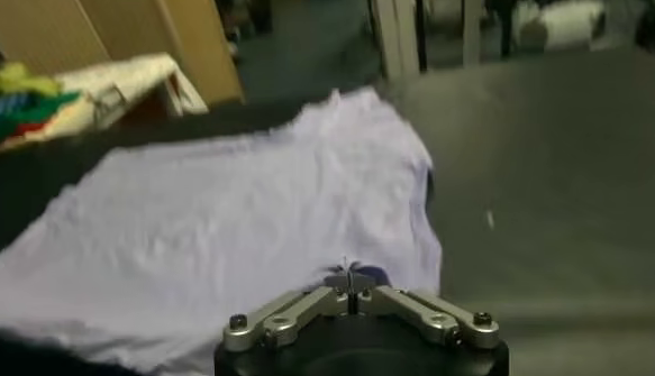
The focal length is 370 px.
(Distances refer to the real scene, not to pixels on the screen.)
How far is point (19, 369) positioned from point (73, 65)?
247.5 centimetres

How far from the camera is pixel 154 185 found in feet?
1.933

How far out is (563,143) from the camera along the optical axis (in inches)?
18.78

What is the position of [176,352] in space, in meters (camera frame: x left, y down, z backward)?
(0.127, 0.139, -0.310)

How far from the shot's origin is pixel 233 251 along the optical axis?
1.378 ft

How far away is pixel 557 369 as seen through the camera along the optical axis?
9.91 inches

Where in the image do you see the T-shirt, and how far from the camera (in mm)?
(249, 217), 469 mm

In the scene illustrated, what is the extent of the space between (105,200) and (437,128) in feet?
1.749

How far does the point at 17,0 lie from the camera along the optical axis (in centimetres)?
203.4

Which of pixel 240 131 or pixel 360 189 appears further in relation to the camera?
pixel 240 131

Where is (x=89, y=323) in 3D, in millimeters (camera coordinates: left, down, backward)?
(233, 133, -359)

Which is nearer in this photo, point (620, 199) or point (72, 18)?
point (620, 199)

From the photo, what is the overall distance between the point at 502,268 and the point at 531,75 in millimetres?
480

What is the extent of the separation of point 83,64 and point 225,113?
2.047 m

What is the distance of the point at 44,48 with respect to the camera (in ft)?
7.113

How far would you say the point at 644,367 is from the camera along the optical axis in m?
0.243

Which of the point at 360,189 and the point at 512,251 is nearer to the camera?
the point at 512,251

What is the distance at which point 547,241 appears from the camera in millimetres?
348
